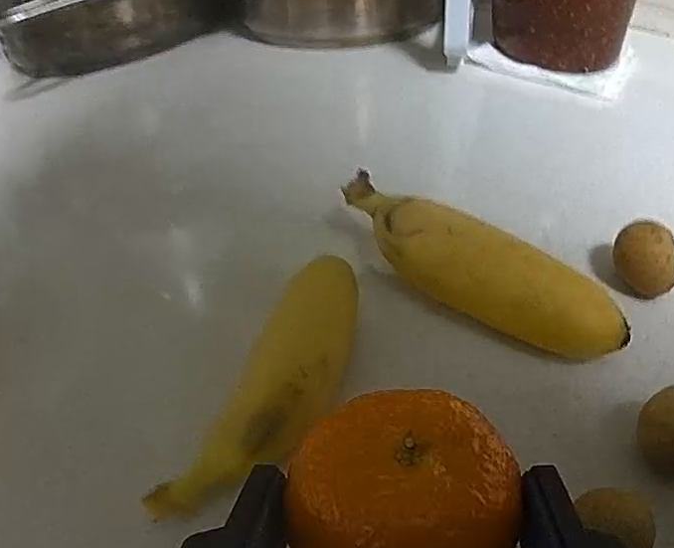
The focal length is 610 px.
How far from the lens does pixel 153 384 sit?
0.621 feet

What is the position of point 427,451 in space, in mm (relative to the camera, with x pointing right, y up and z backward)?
(15, -30, -102)

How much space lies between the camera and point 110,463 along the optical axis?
167mm

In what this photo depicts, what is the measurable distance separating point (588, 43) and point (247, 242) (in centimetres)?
24.2

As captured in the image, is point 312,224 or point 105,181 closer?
point 312,224

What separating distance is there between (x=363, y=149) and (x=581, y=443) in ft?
0.577

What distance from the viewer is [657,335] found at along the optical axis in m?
0.190

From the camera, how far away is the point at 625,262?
198mm

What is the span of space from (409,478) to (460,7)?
11.19 inches

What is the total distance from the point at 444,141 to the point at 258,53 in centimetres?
17.1

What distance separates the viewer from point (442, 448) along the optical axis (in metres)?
0.102

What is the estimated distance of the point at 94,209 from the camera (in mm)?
268

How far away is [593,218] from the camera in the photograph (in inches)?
9.44

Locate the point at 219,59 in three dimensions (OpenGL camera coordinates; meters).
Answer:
(-0.081, 0.144, -0.389)

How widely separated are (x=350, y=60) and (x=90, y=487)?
298 mm

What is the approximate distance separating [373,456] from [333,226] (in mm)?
151

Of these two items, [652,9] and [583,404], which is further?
[652,9]

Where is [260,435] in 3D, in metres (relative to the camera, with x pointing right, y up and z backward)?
(-0.019, -0.039, -0.147)

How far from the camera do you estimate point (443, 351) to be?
191 millimetres

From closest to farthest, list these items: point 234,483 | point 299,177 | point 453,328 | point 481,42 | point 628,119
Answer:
point 234,483 < point 453,328 < point 299,177 < point 628,119 < point 481,42

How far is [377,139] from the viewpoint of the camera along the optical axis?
0.294 m

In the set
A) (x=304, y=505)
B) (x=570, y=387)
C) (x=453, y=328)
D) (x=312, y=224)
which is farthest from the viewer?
(x=312, y=224)

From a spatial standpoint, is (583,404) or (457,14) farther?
(457,14)
